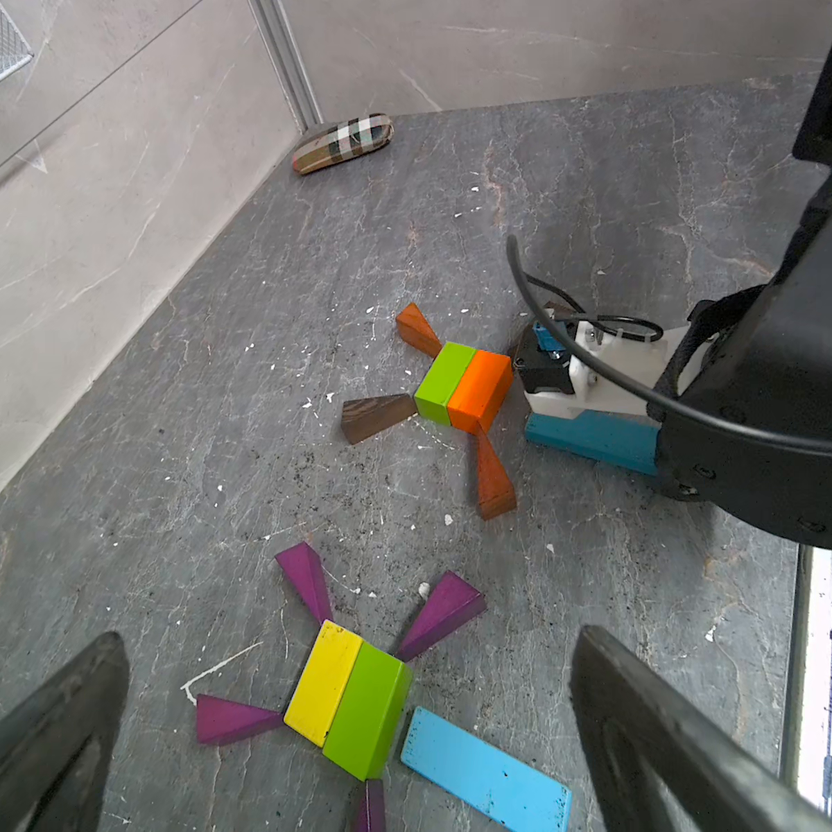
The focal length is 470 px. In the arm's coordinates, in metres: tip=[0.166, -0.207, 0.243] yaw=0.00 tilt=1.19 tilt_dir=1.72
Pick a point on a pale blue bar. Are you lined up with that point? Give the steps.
Pale blue bar: pixel (527, 801)
Going straight down, the gripper lands at: (485, 752)
Gap right in the picture ≈ 0.018 m
Gap up in the picture ≈ -0.020 m
Picture right, in the arm's axes = (cos(yaw), sin(yaw)) = (cos(0.00), sin(0.00)) = (1.000, 0.000)
Picture up, in the arm's axes = (-sin(yaw), cos(yaw)) = (0.000, 1.000)
Move = gap right · picture right + gap up · picture up = 0.018 · (1.000, 0.000) + (-0.020) · (0.000, 1.000) = (0.018, -0.020) m
New position = tip + move = (0.166, -0.207) + (0.018, -0.020) = (0.184, -0.227) m
Distance to move = √(0.018² + (-0.020)²) = 0.027 m
Lined up (within 0.02 m)? 0.027 ≥ 0.02, so no
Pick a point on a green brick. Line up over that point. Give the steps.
Green brick: pixel (366, 720)
Going straight down, the gripper lands at: (485, 752)
Gap right in the picture ≈ -0.062 m
Gap up in the picture ≈ 0.014 m
Picture right, in the arm's axes = (cos(yaw), sin(yaw)) = (cos(0.00), sin(0.00)) = (1.000, 0.000)
Picture up, in the arm's axes = (-sin(yaw), cos(yaw)) = (0.000, 1.000)
Move = gap right · picture right + gap up · picture up = -0.062 · (1.000, 0.000) + 0.014 · (0.000, 1.000) = (-0.062, 0.014) m
New position = tip + move = (0.166, -0.207) + (-0.062, 0.014) = (0.104, -0.193) m
Distance to move = √((-0.062)² + 0.014²) = 0.064 m
Already lined up (within 0.02 m)? 0.064 ≥ 0.02, so no
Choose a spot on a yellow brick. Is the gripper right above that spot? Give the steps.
Yellow brick: pixel (319, 688)
Going straight down, the gripper lands at: (485, 752)
Gap right in the picture ≈ -0.092 m
Gap up in the picture ≈ 0.030 m
Picture right, in the arm's axes = (cos(yaw), sin(yaw)) = (cos(0.00), sin(0.00)) = (1.000, 0.000)
Picture up, in the arm's axes = (-sin(yaw), cos(yaw)) = (0.000, 1.000)
Move = gap right · picture right + gap up · picture up = -0.092 · (1.000, 0.000) + 0.030 · (0.000, 1.000) = (-0.092, 0.030) m
New position = tip + move = (0.166, -0.207) + (-0.092, 0.030) = (0.074, -0.177) m
Distance to move = √((-0.092)² + 0.030²) = 0.097 m
Lined up (within 0.02 m)? 0.097 ≥ 0.02, so no
